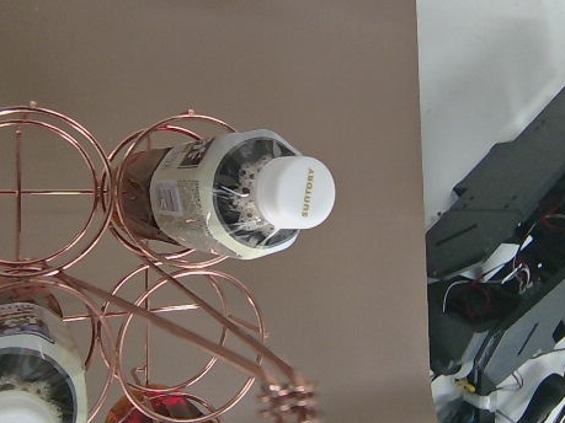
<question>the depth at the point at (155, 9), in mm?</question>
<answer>527 mm</answer>
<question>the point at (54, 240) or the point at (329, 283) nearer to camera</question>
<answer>The point at (54, 240)</answer>
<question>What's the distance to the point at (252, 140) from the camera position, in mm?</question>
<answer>264 mm</answer>
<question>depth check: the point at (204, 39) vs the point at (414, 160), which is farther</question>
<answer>The point at (414, 160)</answer>
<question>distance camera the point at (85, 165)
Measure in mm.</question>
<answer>502 mm</answer>
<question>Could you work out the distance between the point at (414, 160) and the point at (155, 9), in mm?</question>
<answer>317 mm</answer>
